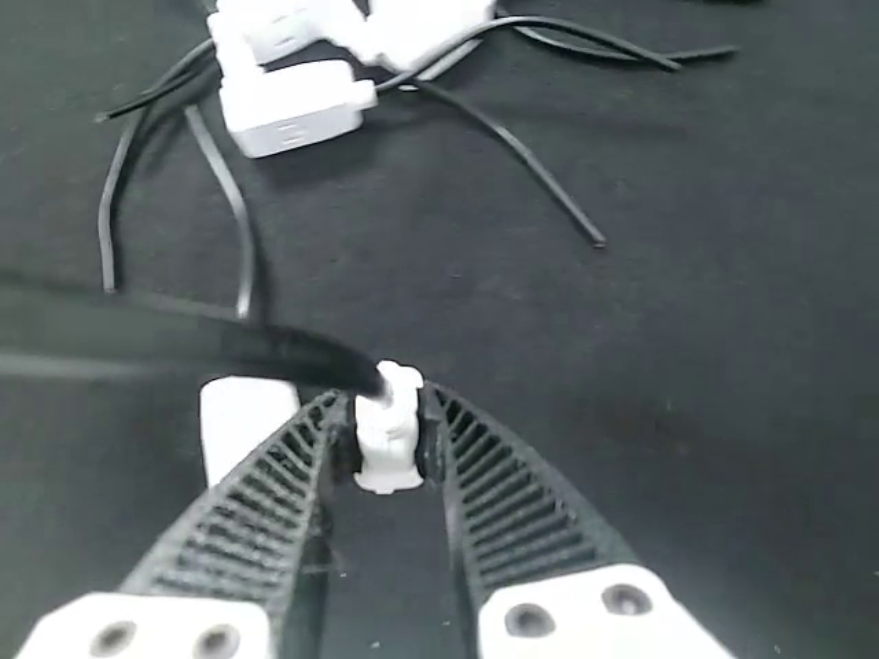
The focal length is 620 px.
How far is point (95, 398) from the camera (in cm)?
23.6
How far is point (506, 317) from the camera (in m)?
0.23
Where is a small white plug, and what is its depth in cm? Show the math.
Pixel: (386, 422)
Edge pixels: (387, 493), (389, 361)
Size in the image = √((389 − 387)² + (493 − 361)²) = 132 px
True size ≈ 2.8 cm
Distance from the camera = focal length × true size ÷ size in the image = 620 × 2.8 ÷ 132 = 13.2 cm
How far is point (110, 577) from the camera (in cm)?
21.3
